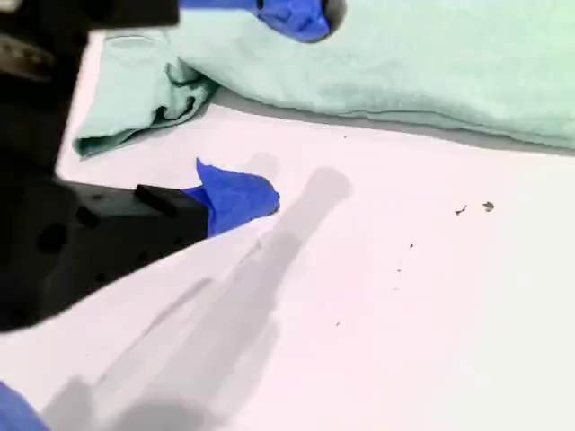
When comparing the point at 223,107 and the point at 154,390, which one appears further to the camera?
the point at 223,107

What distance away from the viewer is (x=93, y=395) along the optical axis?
0.136 metres

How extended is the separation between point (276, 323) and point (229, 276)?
3.0cm

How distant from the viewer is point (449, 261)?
129mm

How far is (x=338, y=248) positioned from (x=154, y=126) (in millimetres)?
146

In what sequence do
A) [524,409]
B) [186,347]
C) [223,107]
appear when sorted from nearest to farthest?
[524,409] < [186,347] < [223,107]

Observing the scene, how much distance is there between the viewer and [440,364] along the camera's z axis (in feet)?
0.364

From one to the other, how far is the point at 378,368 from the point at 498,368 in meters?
0.032

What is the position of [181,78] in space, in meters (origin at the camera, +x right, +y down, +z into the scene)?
(-0.073, -0.082, 0.226)

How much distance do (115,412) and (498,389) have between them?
0.387ft

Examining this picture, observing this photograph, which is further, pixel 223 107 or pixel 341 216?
pixel 223 107

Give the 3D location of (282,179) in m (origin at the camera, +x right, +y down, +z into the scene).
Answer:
(-0.011, -0.014, 0.175)

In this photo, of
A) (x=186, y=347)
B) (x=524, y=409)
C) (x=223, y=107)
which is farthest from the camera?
(x=223, y=107)

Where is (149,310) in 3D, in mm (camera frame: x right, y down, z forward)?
(-61, 44, 152)

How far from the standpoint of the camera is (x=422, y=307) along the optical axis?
0.122 meters

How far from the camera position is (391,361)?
115mm

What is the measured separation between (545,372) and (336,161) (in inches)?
4.31

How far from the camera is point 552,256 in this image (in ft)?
0.395

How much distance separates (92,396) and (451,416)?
0.384 feet

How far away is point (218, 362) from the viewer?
0.429 ft

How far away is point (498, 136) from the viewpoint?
15.4 centimetres

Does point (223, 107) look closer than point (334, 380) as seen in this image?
No

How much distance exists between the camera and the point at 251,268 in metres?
0.150
